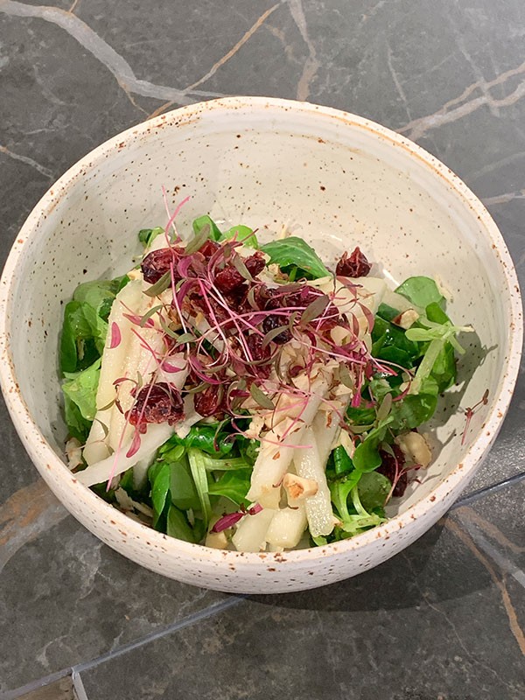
pixel (520,105) camera distance: 23 inches
sensor-to-dried cranberry near (157,405) distance: 15 inches
true distance pixel (520,105) to the salad in bowl near (253,388): 10 inches
